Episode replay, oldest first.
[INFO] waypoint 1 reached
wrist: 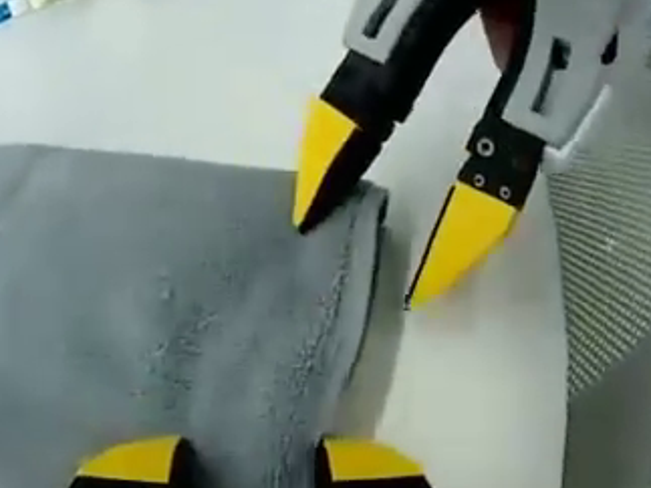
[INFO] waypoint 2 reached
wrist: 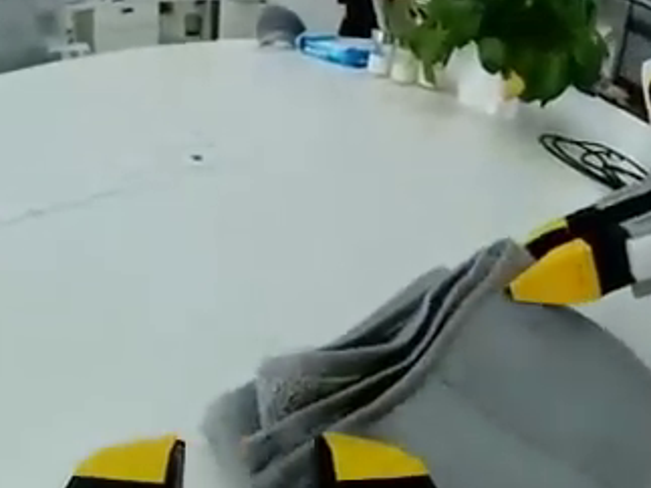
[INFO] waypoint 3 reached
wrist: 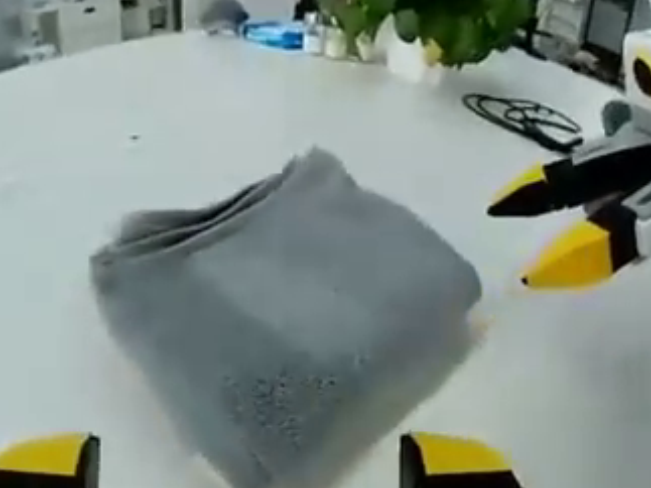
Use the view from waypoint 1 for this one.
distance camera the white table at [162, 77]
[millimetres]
287 millimetres.
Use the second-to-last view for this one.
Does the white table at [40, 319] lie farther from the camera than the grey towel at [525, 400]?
Yes.
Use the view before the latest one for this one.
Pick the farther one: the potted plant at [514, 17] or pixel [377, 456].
The potted plant at [514, 17].
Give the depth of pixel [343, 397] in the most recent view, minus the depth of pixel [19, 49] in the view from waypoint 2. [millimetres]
-1371 millimetres.
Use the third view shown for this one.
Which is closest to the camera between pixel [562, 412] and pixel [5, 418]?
Pixel [5, 418].
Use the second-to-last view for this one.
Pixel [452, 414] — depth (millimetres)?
145 millimetres.
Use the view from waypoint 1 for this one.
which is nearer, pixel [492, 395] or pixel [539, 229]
Pixel [492, 395].
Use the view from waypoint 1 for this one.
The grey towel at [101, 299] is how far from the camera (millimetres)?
143 millimetres.
